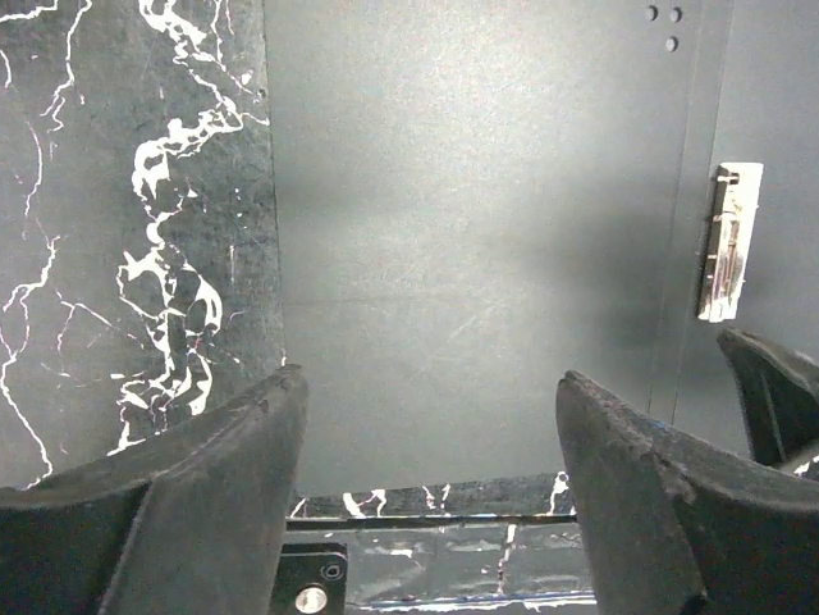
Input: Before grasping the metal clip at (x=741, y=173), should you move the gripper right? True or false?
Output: True
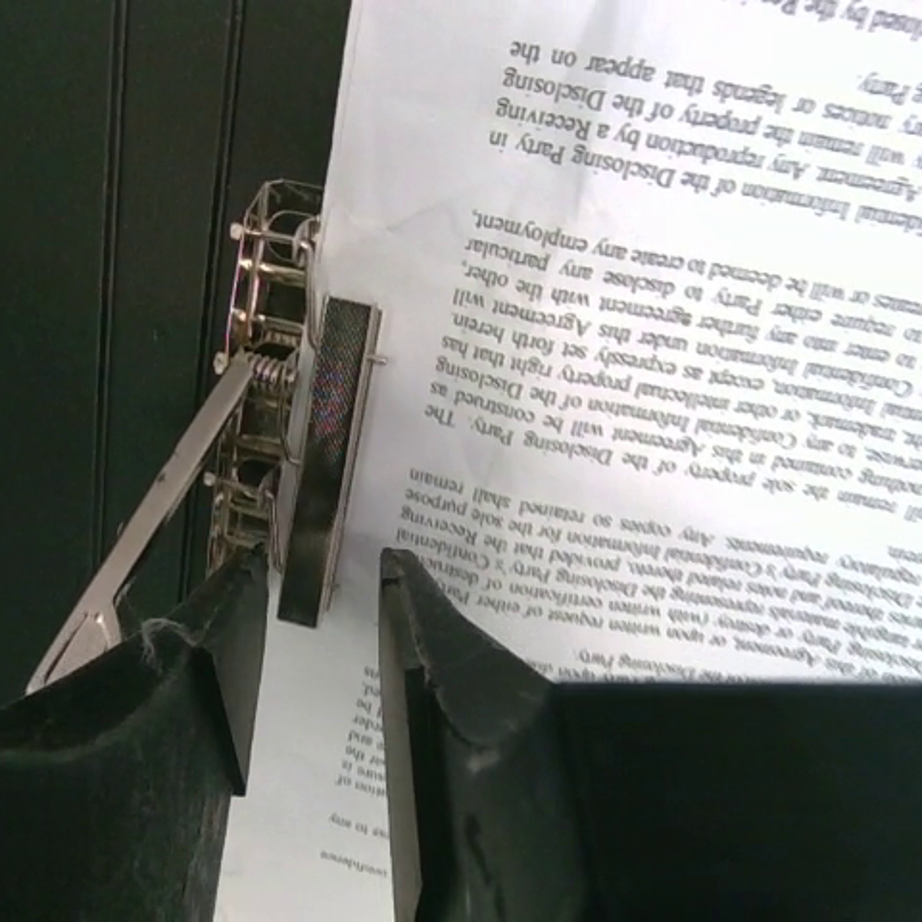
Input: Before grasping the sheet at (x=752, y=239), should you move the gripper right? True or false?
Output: True
